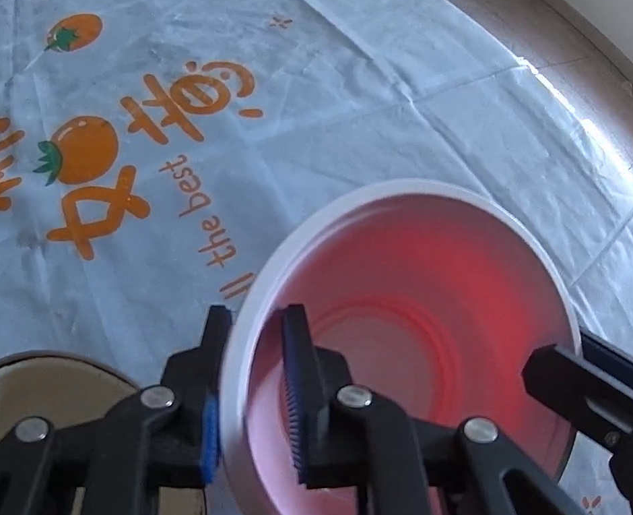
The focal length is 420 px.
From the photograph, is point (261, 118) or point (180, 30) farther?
point (180, 30)

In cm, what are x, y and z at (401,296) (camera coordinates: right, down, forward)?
(3.1, 1.4, 14.9)

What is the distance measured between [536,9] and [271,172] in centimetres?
319.3

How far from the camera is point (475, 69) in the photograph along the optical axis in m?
0.315

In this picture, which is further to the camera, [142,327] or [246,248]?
[246,248]

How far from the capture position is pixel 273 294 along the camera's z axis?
0.097m

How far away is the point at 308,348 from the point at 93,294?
5.34 inches

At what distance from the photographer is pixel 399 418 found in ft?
0.243

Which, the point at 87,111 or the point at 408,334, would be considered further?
the point at 87,111

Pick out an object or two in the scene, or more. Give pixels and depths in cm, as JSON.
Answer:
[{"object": "pale cloth", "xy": [370, 104], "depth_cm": 26.9}, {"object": "pink bowl", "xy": [410, 293], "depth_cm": 14.8}]

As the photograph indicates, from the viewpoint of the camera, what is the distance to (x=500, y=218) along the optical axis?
124 millimetres

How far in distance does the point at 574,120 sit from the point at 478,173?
15.4cm

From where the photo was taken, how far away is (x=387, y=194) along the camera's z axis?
117 millimetres

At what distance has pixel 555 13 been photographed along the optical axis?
2.377 m

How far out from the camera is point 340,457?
6.9 centimetres

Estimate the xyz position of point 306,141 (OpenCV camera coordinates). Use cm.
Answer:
(-0.5, -7.1, 24.5)

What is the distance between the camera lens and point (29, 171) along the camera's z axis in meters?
0.203

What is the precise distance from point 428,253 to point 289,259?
0.059 metres
